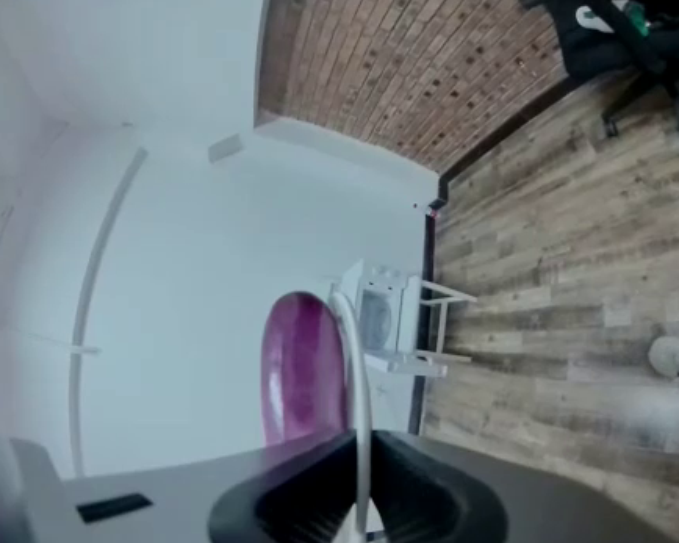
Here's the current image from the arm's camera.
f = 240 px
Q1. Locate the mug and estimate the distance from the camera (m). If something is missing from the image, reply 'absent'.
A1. absent

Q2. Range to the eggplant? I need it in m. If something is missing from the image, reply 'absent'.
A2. 0.119 m

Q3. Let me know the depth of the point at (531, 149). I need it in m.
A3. 0.974 m

